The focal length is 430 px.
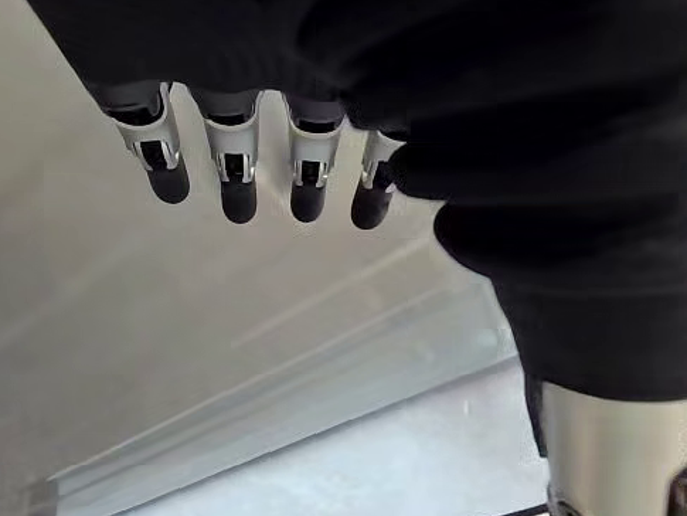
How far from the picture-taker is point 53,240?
19.2cm

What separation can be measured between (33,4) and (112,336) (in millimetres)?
237

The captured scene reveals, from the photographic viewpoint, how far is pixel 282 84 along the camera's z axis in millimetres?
77

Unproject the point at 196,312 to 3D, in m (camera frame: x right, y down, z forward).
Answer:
(-0.093, 0.034, 0.266)

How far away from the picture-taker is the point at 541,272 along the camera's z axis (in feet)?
0.21

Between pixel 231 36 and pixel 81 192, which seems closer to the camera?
pixel 231 36

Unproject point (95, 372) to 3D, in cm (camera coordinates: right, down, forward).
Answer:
(-17.0, 7.8, 28.5)

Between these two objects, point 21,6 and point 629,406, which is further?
point 21,6

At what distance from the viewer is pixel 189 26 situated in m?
0.06

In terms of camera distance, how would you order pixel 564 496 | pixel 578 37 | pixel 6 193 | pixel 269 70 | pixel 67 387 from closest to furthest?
pixel 578 37
pixel 269 70
pixel 564 496
pixel 6 193
pixel 67 387

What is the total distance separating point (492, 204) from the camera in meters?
0.06

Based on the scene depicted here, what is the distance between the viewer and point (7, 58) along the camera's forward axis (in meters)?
0.14

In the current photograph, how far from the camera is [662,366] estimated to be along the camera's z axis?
6.7cm

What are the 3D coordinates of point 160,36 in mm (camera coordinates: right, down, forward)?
(-29, -35, 68)

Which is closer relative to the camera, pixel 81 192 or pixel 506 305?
pixel 506 305

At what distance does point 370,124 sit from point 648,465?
0.08 metres

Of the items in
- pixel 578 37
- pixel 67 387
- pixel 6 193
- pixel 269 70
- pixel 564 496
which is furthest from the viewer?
pixel 67 387

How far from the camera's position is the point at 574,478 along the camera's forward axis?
0.323 feet

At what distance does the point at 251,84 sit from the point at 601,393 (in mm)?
82

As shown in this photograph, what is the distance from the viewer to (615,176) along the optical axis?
0.05 meters

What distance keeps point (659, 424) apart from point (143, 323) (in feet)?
0.84

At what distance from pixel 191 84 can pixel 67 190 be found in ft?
0.43
